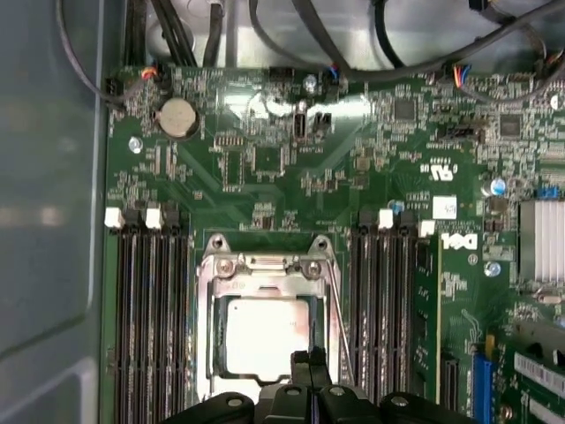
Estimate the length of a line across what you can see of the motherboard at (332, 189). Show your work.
Real span ≈ 15.9 cm
Edge pixels: (332, 69), (332, 378)
Span in the image = 378 − 69 = 309 px
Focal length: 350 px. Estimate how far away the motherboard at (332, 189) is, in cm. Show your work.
Distance = focal length × real span ÷ span in the image = 350 × 15.9 ÷ 309 = 18.0 cm
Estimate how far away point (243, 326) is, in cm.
17.9
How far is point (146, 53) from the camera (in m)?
0.208
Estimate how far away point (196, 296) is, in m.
0.187
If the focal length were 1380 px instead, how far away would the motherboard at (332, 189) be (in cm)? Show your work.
Distance = focal length × real span ÷ span in the image = 1380 × 15.9 ÷ 309 = 71.0 cm
